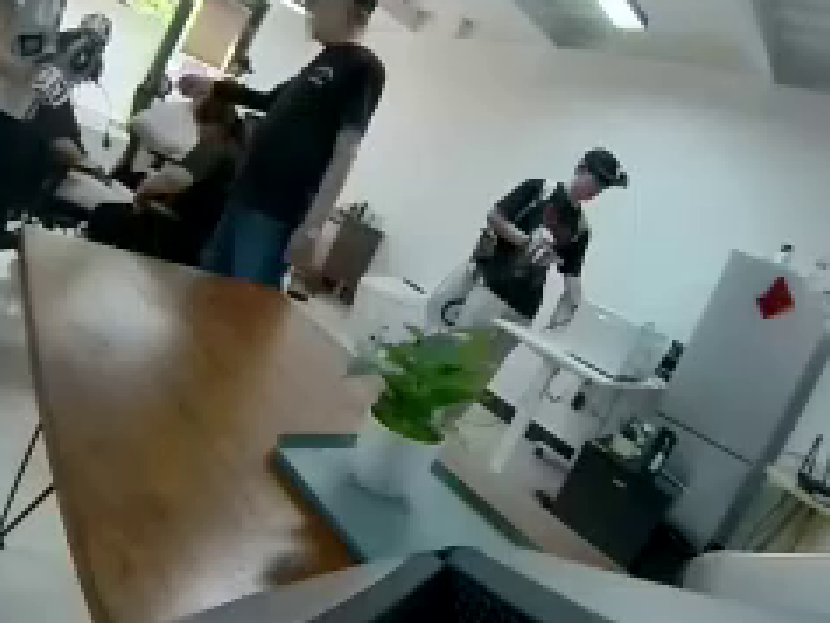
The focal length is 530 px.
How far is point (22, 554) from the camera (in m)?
0.99
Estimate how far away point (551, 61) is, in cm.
435.9
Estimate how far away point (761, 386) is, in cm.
221.7
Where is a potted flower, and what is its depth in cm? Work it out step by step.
Location: (432, 376)
Opposite edges: (423, 334), (423, 481)
Size in the image = 481 - 334 = 147 px
Real size: about 17.3 cm
Distance = focal length * real size / size in the image = 530 * 17.3 / 147 = 62.4 cm
